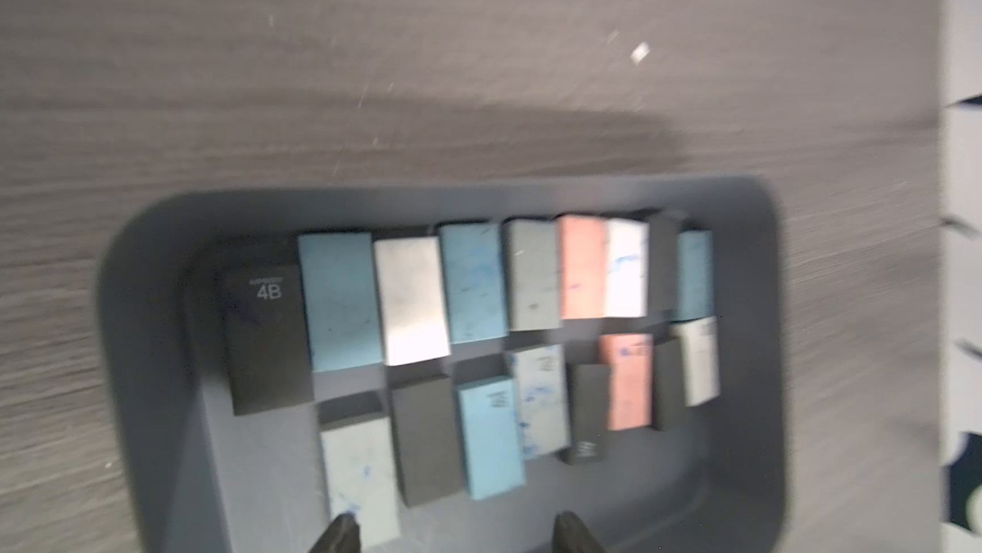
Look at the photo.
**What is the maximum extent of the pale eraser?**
4.5cm

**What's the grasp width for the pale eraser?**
2.6cm

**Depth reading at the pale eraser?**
14.4cm

